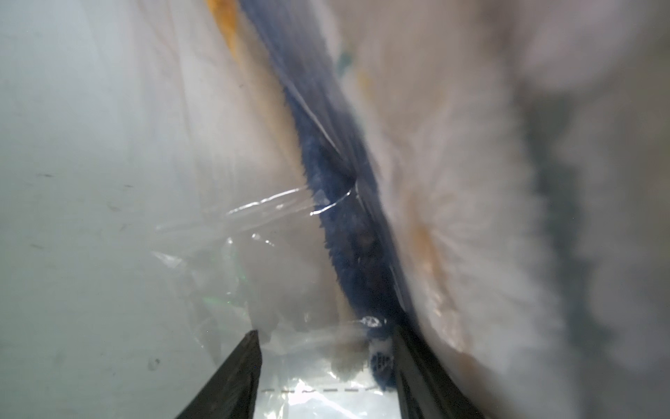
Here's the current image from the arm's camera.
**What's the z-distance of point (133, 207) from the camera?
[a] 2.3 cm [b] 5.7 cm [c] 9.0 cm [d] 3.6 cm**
[c] 9.0 cm

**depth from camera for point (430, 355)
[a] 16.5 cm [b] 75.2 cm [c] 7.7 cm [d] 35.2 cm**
[c] 7.7 cm

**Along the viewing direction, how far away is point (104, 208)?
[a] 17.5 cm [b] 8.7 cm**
[b] 8.7 cm

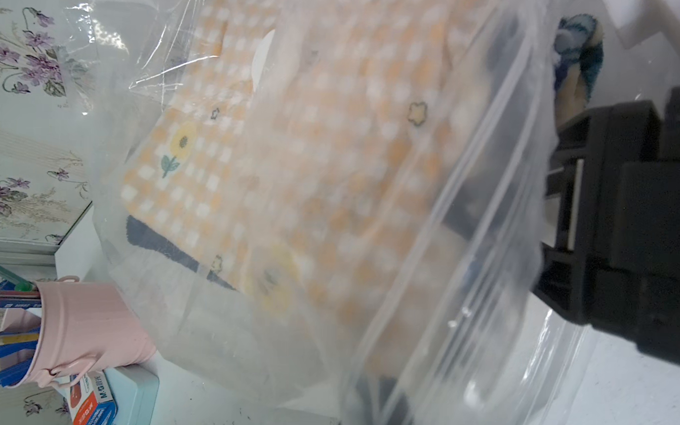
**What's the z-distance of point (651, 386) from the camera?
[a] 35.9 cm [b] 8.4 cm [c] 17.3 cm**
[c] 17.3 cm

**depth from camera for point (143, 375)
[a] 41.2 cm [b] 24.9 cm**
[a] 41.2 cm

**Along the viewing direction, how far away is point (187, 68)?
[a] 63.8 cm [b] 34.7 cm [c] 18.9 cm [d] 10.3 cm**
[b] 34.7 cm

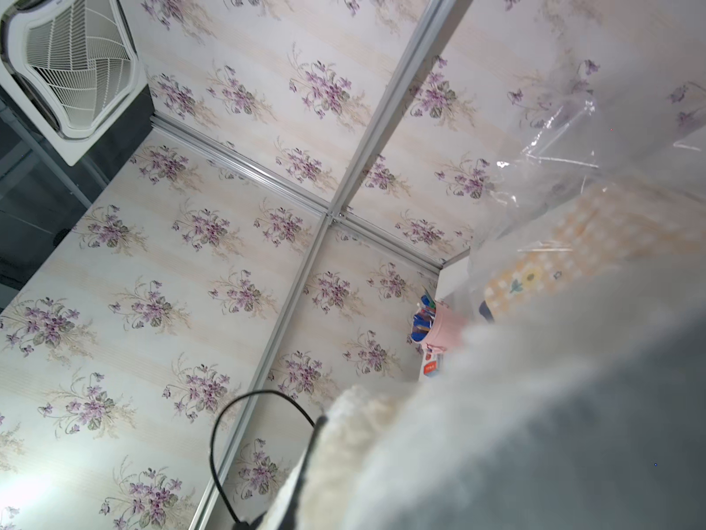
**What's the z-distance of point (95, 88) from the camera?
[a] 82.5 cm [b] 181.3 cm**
[b] 181.3 cm

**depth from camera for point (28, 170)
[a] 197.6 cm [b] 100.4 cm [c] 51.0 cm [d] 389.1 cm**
[a] 197.6 cm

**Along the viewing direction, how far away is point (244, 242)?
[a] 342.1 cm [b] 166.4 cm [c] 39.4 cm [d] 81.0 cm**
[d] 81.0 cm

